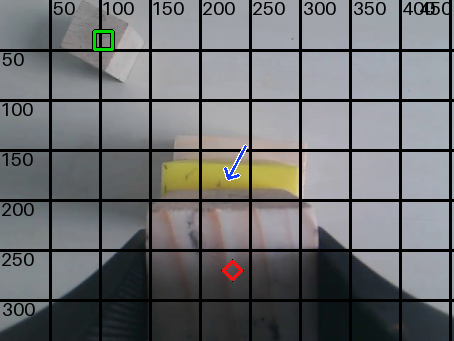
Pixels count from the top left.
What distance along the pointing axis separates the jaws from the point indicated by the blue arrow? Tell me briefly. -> Close to 1.5 in.
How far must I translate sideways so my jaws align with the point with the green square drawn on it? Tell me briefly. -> Roughly 3.4 in to the left.
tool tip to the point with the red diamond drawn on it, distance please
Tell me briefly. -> 0.9 in in a straight line.
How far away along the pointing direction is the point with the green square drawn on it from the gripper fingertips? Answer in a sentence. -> The point with the green square drawn on it: 6.3 in.
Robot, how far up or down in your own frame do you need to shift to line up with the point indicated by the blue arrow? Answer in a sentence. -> I'd say 0.5 in up.
